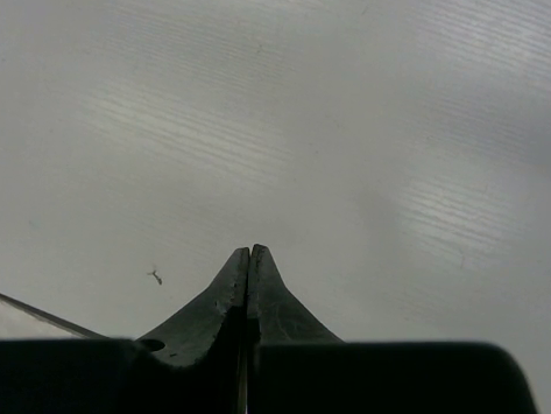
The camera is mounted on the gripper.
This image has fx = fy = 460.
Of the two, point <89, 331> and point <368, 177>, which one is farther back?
point <89, 331>
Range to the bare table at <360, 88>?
10.4 inches
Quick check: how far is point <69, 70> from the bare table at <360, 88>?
7.4 inches
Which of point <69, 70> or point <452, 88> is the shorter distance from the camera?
point <452, 88>
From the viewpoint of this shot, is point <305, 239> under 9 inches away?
no
